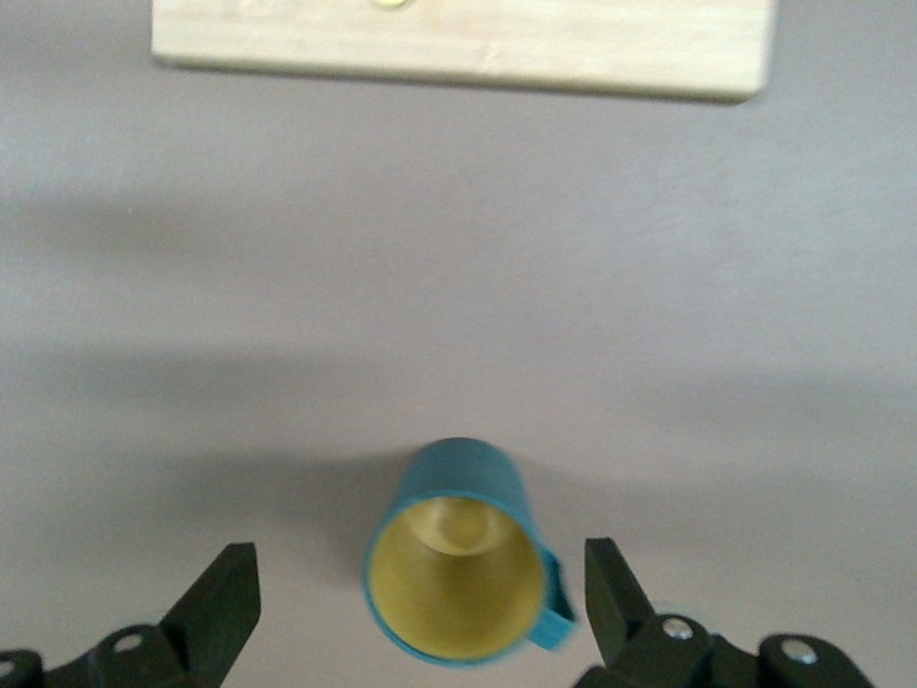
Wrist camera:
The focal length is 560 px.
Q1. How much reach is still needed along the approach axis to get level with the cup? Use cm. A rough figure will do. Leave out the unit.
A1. 10

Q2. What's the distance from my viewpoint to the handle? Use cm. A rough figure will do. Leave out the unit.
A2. 27

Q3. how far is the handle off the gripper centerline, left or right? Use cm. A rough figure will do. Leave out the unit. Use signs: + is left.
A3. -6

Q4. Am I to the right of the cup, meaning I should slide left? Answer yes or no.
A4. No.

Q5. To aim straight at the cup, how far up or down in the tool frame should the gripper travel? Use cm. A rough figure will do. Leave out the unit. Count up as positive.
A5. -8

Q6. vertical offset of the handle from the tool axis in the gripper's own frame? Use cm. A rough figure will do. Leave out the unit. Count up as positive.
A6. -9

